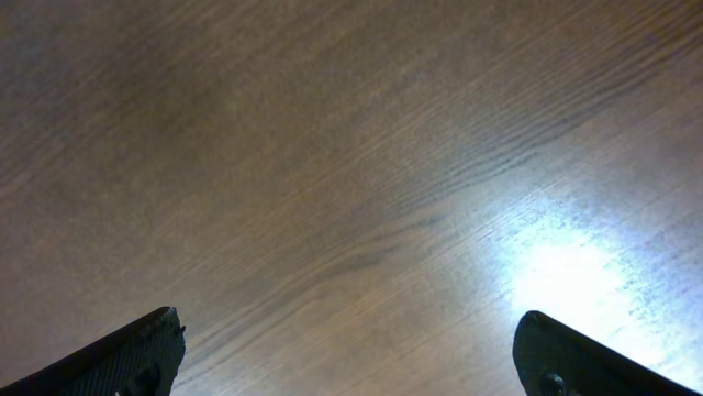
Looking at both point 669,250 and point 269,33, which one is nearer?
point 269,33

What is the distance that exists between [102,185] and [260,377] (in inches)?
6.85

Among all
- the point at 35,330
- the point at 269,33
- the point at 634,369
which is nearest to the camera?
the point at 634,369

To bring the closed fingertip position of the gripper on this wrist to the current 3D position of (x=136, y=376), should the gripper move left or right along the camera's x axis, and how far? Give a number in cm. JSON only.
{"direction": "left", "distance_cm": 4.5}

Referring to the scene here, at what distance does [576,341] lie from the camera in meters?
0.073

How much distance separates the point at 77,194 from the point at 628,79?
1.219ft

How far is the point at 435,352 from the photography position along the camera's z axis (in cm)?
26.4

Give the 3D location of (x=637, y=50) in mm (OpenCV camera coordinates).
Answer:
(188, -95, 229)

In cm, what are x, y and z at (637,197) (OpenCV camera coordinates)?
(20.3, 0.1, 24.8)

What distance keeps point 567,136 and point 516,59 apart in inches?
2.46

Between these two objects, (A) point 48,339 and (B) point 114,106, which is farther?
(A) point 48,339

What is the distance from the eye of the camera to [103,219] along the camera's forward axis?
0.777 ft

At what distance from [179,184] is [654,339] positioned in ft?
1.199

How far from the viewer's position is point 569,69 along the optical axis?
0.230 meters

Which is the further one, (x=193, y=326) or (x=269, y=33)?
(x=193, y=326)

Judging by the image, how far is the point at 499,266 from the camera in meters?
0.253

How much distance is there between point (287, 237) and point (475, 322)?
0.494 feet

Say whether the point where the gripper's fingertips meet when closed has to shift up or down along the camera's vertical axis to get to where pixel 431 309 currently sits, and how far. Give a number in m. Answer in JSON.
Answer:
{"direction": "down", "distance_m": 0.047}

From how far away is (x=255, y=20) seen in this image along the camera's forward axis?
217 millimetres

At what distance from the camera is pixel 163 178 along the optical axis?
233 millimetres

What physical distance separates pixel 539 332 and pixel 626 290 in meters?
0.242

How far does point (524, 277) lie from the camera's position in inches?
10.06

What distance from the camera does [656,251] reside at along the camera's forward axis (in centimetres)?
25.6

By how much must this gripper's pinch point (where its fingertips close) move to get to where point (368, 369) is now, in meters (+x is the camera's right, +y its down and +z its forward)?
(0.015, 0.093, 0.170)

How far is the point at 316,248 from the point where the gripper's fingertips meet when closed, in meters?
0.152

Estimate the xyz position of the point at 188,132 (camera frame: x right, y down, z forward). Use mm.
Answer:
(-103, -41, 228)

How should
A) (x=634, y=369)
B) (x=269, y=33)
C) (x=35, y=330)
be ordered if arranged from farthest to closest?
1. (x=35, y=330)
2. (x=269, y=33)
3. (x=634, y=369)
